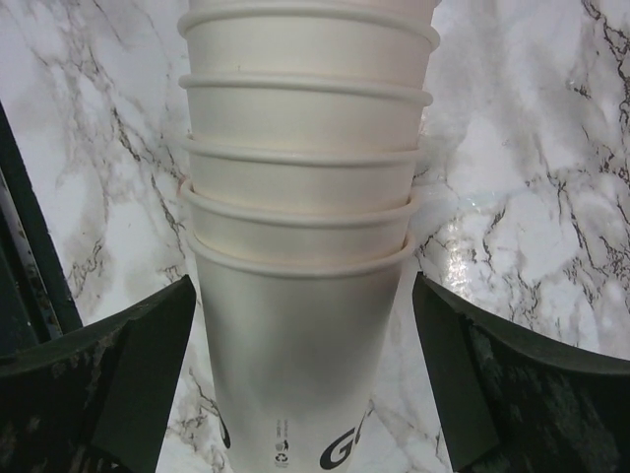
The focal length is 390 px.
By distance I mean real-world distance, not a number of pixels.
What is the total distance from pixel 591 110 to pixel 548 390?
0.156m

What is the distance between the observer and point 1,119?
0.219m

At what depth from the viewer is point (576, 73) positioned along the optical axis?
6.57 inches

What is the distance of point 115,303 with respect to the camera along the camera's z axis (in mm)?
226

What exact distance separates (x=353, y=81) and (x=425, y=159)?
91 mm

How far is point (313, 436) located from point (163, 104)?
173 millimetres

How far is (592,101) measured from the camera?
0.168m

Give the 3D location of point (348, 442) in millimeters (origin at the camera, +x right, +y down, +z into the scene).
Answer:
(13, 85, 160)

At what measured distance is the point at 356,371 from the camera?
0.471ft

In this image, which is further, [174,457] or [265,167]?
[174,457]

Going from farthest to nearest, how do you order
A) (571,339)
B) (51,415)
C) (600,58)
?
(571,339) → (600,58) → (51,415)

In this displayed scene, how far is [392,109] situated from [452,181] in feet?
0.271

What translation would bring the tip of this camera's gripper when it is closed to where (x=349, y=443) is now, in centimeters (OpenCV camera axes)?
(2.0, 6.7, 1.2)

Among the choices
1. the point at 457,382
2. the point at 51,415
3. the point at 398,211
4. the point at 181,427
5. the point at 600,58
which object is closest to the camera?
the point at 51,415

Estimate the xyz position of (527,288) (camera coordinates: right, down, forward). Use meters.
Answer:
(0.102, 0.024, 0.187)

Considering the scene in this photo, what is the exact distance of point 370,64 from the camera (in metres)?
0.106

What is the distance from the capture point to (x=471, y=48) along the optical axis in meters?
0.172

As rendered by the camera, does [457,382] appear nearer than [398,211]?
Yes

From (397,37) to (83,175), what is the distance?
18.9 centimetres

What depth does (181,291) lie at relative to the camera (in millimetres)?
138

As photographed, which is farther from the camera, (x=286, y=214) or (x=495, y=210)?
(x=495, y=210)

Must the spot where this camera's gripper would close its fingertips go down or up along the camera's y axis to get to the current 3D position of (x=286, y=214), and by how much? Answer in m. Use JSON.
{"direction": "up", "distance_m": 0.027}

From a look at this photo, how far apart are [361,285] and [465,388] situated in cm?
4.3

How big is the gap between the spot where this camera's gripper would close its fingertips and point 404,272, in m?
0.068

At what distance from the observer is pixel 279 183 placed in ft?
0.364

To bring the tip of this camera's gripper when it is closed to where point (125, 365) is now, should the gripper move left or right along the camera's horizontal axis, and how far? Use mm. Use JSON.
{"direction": "left", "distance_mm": 43}

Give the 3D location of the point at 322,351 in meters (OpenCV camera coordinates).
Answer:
(0.002, 0.038, 0.131)
